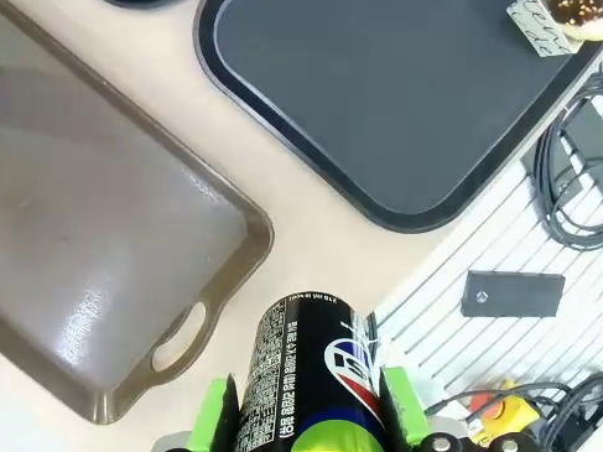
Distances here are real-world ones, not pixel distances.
What's the as-the-crow-flies distance from pixel 572,203 to pixel 359,110?
37.1 centimetres.
Report the depth value at pixel 247,266.
36.7 centimetres.
Tell which is farther away: pixel 540,410 or pixel 572,157.
Pixel 540,410.
Is it pixel 572,203 or pixel 123,113 that's farther from the camera?
Pixel 572,203.
Does the camera see pixel 472,237 from a shorter distance than pixel 359,110? Yes or no?
No.
Can you estimate how far pixel 123,113 is from pixel 472,237?
43.5 centimetres.
how far is it pixel 540,410 to pixel 247,266
54.4 centimetres.
